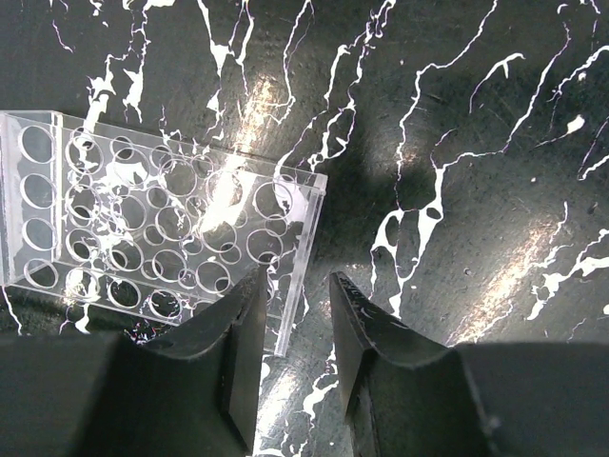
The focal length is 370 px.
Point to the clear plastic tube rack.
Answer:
(153, 224)

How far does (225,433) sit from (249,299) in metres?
0.040

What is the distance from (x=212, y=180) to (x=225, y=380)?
12.0 centimetres

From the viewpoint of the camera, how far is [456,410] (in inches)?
1.64

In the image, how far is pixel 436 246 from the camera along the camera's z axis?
0.565 feet

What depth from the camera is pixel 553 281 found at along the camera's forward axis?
17.2 cm

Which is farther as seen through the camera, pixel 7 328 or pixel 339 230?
pixel 7 328

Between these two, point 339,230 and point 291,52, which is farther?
point 339,230

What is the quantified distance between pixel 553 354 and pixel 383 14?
148 mm

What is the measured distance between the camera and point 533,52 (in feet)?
0.471

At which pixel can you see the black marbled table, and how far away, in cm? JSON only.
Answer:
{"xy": [476, 143], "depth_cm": 15.6}

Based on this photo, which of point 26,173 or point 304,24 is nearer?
point 304,24

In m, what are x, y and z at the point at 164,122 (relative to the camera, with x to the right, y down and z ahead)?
(-0.064, -0.050, 0.167)

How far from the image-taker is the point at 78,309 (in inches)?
8.07

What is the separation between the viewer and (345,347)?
0.107m

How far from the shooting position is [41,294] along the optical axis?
0.204 meters

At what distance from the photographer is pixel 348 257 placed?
0.586 ft

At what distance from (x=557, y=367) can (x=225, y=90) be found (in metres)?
0.158

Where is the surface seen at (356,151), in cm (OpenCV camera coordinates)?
(2.2, -3.5, 16.3)
